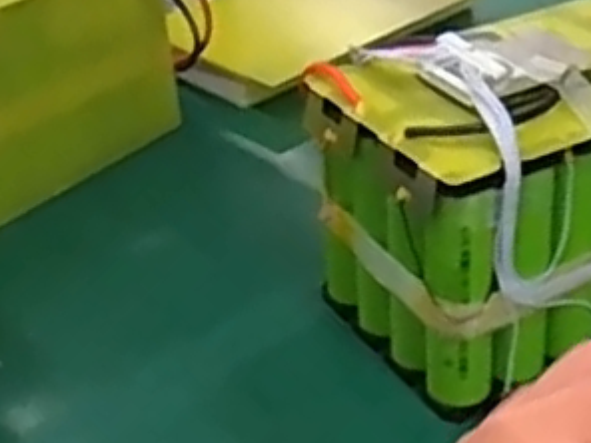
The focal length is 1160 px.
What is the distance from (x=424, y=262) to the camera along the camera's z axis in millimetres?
547

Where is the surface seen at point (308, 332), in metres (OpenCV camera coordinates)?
(0.008, 0.063, 0.666)

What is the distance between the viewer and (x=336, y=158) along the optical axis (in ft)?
1.970

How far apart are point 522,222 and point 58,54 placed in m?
0.374

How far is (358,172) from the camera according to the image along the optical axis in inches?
23.28

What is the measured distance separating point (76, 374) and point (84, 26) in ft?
0.864

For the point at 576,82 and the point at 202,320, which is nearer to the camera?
the point at 576,82

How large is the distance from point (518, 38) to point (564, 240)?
0.124m

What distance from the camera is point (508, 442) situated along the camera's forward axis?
32.1 cm

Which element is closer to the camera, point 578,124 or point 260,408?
point 578,124

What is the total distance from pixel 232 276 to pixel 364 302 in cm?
10.5

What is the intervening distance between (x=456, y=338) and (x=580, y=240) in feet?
0.258

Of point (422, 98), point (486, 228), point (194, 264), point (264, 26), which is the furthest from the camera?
point (264, 26)

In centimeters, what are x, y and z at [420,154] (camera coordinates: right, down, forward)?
(5.7, -3.1, 53.0)

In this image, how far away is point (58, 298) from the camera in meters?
0.706

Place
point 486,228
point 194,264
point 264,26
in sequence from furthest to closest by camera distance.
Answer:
point 264,26 > point 194,264 > point 486,228

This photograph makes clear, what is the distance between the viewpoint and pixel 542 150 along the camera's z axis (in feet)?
1.731

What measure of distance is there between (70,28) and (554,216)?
1.253 feet

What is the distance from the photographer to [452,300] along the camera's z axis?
551 mm

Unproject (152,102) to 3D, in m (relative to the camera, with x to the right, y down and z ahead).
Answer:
(-0.104, -0.087, 0.851)

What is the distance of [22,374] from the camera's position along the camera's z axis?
64.7 centimetres

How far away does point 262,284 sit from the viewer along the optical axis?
0.700 metres

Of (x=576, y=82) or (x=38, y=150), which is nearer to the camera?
(x=576, y=82)
